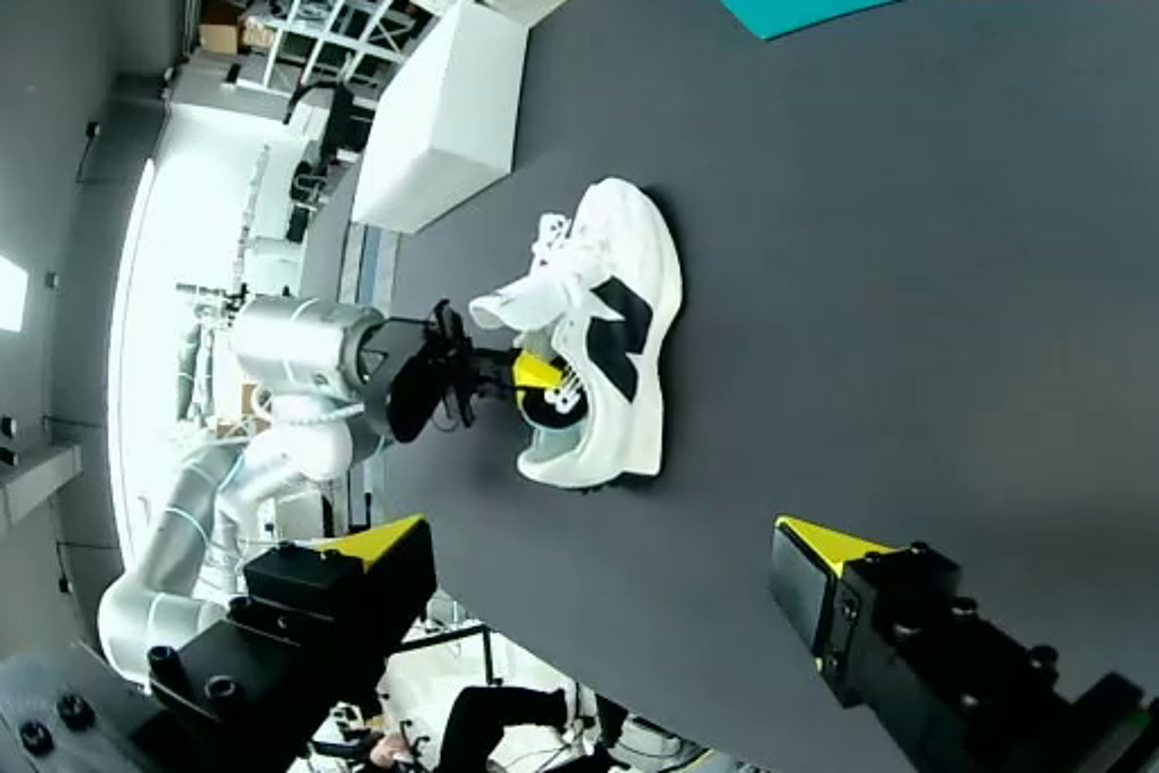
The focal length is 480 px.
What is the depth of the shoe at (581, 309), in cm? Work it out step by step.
True span ≈ 24.7 cm
Edges: (552, 216), (633, 472)
Span in pixels = √((633 − 552)² + (472 − 216)²) = 269 px
Depth = focal length × true span / span in pixels = 480 × 24.7 / 269 = 44.1 cm
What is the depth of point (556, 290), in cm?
38.5
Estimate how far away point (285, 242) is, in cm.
323.2
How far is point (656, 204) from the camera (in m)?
0.46
